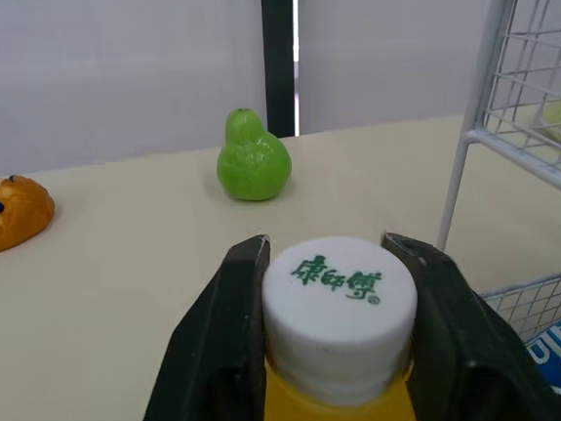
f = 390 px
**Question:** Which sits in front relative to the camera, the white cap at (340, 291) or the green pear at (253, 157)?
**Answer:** the white cap

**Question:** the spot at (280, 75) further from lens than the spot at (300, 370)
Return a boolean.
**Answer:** true

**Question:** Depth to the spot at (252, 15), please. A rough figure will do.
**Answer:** 548 mm

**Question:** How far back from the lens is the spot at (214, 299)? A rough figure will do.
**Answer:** 74 mm

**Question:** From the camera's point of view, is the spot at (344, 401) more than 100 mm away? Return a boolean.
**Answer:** false

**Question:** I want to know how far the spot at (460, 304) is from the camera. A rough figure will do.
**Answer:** 68 mm

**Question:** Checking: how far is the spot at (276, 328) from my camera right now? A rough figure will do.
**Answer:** 68 mm

